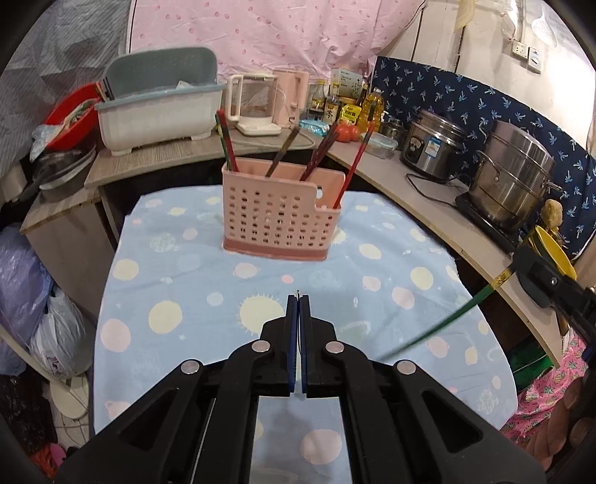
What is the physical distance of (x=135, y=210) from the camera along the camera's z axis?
0.421 m

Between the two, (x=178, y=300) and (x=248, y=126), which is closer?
(x=178, y=300)

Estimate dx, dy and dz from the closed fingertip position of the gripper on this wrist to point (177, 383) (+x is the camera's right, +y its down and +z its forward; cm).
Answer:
(-3.8, 1.0, -7.6)

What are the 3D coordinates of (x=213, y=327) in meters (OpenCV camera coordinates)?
(-0.113, 0.114, 0.274)

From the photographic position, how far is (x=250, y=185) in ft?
1.013

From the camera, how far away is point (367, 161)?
0.788 meters

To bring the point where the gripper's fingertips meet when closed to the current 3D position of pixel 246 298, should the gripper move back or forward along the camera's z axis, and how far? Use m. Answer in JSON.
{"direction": "forward", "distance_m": 0.189}

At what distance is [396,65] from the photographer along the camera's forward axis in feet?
3.002

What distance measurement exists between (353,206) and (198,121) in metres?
0.517

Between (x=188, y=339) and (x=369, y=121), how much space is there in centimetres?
107.3

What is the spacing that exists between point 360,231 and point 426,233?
223 millimetres

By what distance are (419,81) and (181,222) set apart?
1258 millimetres

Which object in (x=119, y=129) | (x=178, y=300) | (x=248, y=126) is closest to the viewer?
(x=178, y=300)

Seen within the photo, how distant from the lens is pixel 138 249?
0.339m

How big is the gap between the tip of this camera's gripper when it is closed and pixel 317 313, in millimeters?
206

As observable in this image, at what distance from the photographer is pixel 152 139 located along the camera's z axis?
0.524m

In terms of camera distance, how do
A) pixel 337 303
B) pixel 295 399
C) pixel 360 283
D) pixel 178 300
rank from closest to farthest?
1. pixel 295 399
2. pixel 178 300
3. pixel 337 303
4. pixel 360 283

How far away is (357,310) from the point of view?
1.098ft

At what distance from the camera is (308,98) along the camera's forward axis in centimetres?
102.4

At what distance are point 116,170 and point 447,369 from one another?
822 mm

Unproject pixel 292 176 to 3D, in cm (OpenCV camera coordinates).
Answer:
(-0.9, -10.6, 36.1)

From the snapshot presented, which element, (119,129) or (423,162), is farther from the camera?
(423,162)

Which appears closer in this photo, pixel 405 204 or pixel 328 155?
pixel 405 204

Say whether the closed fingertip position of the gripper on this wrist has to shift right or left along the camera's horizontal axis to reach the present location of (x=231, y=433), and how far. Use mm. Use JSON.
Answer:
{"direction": "left", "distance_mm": 16}

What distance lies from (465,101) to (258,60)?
3.133 ft

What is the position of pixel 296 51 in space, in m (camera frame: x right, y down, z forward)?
(-0.008, -0.869, 0.778)

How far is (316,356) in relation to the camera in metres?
0.075
